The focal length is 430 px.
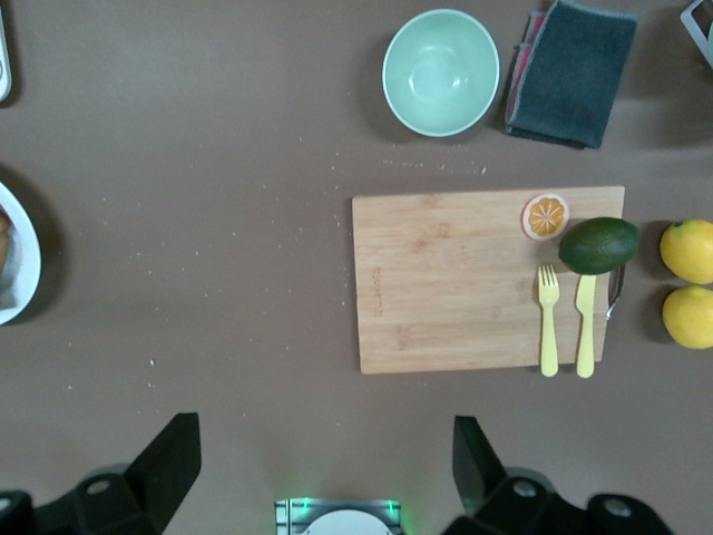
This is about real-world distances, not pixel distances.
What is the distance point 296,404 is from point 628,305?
0.473 meters

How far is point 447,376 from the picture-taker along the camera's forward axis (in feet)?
1.967

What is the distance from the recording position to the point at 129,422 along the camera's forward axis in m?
0.621

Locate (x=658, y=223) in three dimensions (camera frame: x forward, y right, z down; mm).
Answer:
(539, 378, -58)

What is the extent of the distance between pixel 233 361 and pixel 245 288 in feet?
0.362

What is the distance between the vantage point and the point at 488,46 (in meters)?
0.435

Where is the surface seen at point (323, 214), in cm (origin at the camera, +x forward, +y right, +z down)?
(53.3, -4.4, -6.7)

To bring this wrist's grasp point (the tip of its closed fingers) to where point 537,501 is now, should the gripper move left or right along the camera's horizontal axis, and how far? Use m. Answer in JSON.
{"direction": "right", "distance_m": 0.053}

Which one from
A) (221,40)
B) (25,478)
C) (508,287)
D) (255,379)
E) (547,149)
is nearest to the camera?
(221,40)

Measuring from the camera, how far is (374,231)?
524mm

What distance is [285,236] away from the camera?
1.774 ft

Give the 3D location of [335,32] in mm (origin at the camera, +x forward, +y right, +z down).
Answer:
(474, -26, -262)

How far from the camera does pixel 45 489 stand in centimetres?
65.2

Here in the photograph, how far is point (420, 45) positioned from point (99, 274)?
1.578ft

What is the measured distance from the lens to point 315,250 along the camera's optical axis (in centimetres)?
54.6

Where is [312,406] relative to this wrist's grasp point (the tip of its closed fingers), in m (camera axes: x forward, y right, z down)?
(0.450, -0.056, 0.135)

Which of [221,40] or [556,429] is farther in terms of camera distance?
[556,429]

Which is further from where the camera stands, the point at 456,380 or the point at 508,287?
the point at 456,380

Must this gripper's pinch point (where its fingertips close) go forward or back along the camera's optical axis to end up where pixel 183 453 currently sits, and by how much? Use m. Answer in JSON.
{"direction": "back", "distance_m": 0.028}

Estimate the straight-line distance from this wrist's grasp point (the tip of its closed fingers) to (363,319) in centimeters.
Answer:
39.5

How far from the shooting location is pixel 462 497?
13.3 centimetres

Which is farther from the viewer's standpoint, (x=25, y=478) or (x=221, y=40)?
(x=25, y=478)

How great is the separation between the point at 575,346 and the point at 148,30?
647 mm

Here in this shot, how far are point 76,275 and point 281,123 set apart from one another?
1.095 feet

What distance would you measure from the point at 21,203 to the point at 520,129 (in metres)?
0.607

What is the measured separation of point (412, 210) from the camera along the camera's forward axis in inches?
20.38

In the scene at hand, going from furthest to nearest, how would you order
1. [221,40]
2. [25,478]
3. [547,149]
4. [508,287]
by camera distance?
[25,478] → [508,287] → [547,149] → [221,40]
